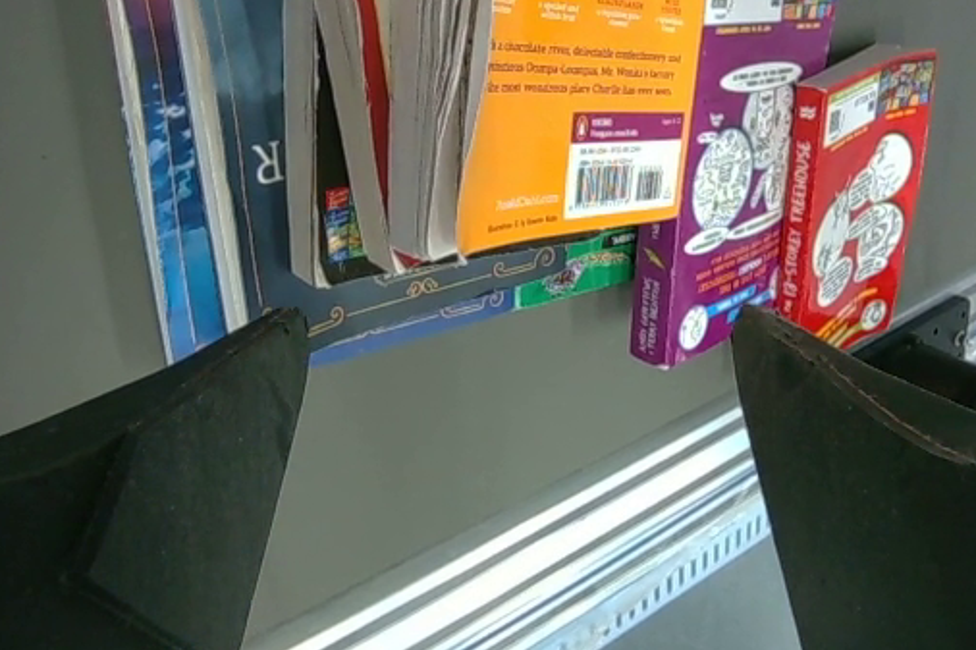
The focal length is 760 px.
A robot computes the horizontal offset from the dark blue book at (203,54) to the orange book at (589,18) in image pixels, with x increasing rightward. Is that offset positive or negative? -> positive
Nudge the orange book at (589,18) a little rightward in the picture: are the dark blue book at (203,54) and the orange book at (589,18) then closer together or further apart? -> further apart
